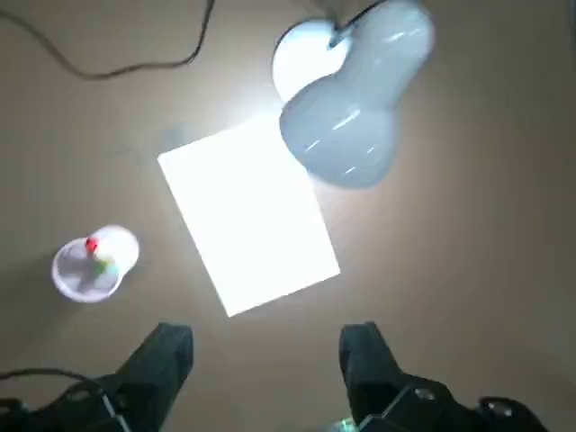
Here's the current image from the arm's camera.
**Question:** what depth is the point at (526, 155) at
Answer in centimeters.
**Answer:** I'd say 63.3 cm.

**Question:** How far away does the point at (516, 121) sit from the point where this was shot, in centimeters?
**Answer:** I'd estimate 61.9 cm.

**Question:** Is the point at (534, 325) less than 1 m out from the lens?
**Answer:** yes

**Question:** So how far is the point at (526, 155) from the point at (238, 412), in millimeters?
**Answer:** About 721 mm, straight-line.

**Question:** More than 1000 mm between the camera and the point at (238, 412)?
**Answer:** no

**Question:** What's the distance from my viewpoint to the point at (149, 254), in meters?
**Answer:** Looks like 0.579 m.

